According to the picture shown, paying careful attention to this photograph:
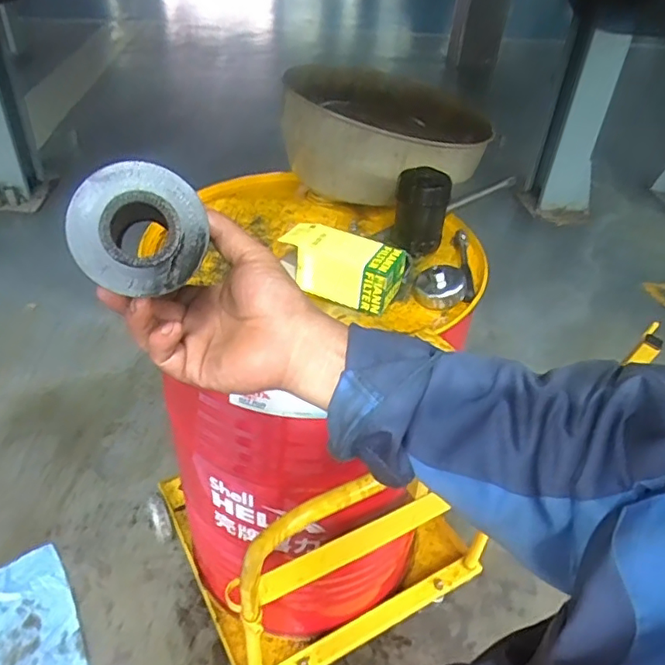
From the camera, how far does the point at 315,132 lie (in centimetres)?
96.0

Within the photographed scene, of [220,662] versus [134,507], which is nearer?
[220,662]

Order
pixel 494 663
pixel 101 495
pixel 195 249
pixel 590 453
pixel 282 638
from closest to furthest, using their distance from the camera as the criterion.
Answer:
pixel 195 249 → pixel 590 453 → pixel 494 663 → pixel 282 638 → pixel 101 495

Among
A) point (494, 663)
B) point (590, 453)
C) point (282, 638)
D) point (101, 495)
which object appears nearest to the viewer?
point (590, 453)

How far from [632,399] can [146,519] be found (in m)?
1.43

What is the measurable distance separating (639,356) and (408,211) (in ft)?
1.38

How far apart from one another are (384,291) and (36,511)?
135.6cm

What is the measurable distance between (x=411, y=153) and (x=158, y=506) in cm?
106.3

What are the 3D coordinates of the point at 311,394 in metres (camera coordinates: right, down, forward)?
(-0.013, 0.040, 0.370)

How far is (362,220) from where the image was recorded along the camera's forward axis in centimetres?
107.1

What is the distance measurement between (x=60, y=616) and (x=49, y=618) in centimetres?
2.4

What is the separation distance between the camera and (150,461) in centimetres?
188.2

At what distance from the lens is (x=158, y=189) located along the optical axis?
29.8 cm

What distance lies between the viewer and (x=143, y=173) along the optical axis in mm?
297

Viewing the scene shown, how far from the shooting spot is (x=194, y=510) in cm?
120.9

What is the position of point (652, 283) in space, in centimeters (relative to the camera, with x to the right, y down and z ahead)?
(142.9, -22.0, 254.9)

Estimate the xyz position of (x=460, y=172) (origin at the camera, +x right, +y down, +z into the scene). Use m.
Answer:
(0.233, -0.291, 1.037)

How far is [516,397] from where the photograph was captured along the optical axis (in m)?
0.38

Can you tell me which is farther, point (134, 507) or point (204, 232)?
point (134, 507)

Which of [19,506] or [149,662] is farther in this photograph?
[19,506]

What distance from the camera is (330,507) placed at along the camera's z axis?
2.426ft

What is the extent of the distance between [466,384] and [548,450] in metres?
0.07

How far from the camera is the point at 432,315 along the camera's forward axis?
33.83 inches
